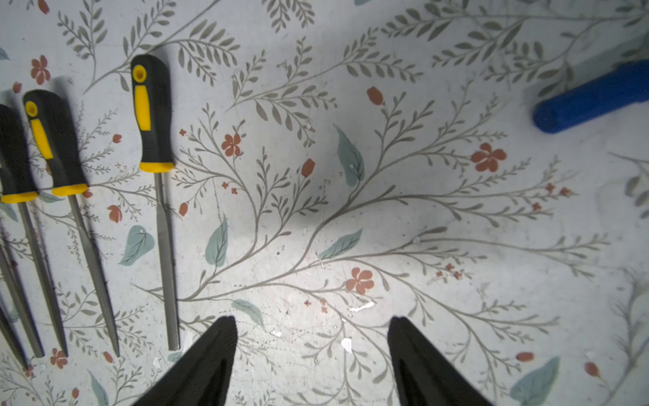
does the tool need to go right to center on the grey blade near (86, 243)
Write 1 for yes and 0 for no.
0

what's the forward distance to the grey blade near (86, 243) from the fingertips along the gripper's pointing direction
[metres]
~0.066 metres

